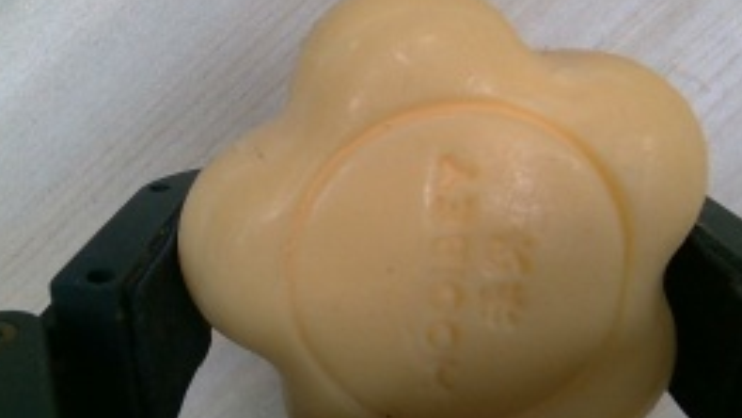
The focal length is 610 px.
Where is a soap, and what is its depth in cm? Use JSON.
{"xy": [435, 230], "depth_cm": 6.8}
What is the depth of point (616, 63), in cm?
7.5
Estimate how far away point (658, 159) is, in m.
0.07
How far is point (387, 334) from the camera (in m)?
0.07
